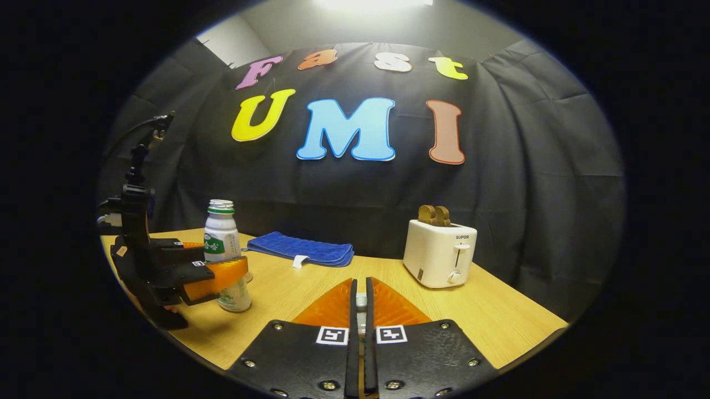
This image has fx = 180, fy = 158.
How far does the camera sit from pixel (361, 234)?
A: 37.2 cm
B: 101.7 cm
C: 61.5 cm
C
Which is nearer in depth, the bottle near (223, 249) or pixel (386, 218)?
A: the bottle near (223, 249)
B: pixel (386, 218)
A
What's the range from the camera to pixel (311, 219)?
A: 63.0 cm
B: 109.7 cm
A
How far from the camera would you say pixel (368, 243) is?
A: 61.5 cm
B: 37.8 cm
A
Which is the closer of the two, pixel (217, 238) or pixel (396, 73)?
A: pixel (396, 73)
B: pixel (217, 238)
B
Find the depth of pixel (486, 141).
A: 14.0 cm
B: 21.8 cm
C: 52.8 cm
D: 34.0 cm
C
